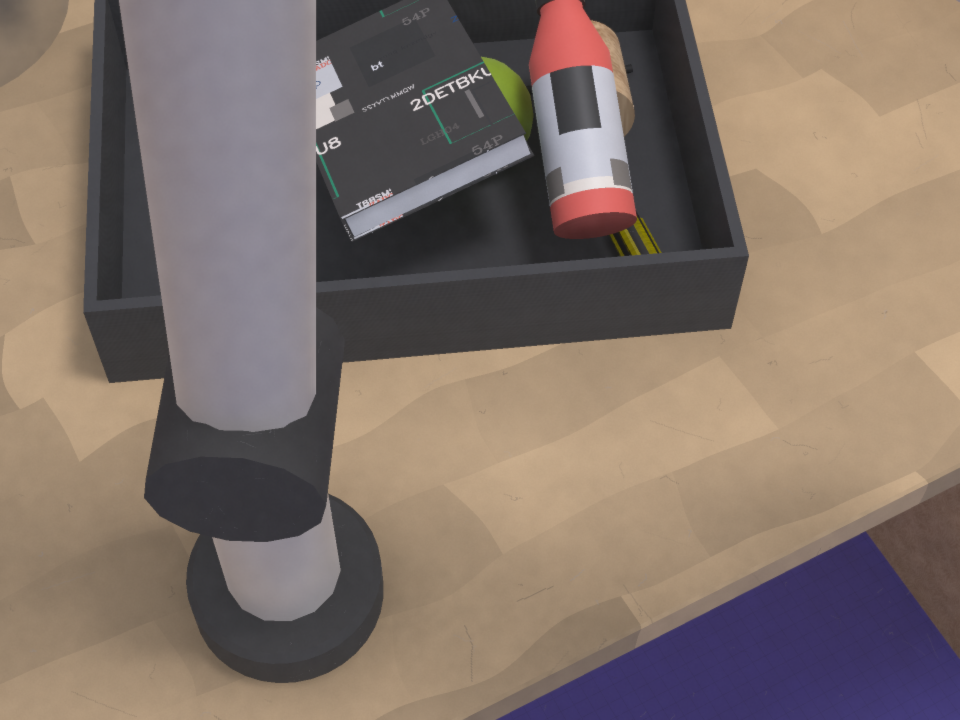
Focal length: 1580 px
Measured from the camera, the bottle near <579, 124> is 0.925m away.
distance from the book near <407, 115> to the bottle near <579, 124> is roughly 0.103m
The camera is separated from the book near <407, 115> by 0.942m.
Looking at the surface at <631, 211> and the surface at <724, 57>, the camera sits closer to the surface at <631, 211>.
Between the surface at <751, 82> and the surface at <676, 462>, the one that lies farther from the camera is the surface at <751, 82>.
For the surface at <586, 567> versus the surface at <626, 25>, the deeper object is the surface at <626, 25>.
